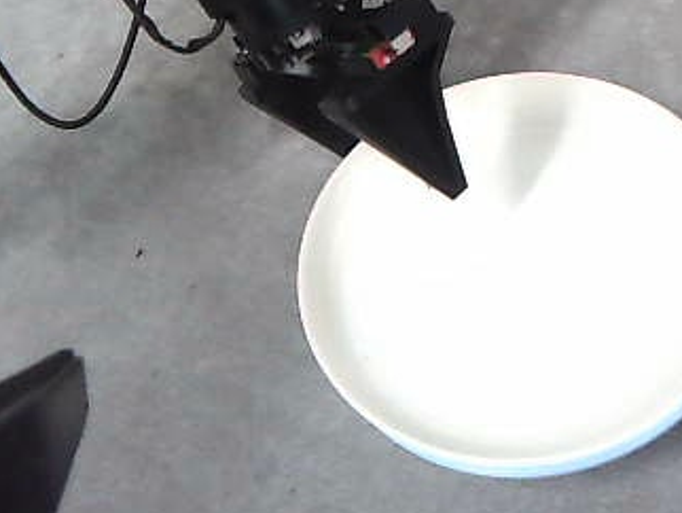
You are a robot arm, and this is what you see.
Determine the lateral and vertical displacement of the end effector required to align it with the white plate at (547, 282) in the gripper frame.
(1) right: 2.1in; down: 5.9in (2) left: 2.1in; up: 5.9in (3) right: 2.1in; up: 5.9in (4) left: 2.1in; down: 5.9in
1

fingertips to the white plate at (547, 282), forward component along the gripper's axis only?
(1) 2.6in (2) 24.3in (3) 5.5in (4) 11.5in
4

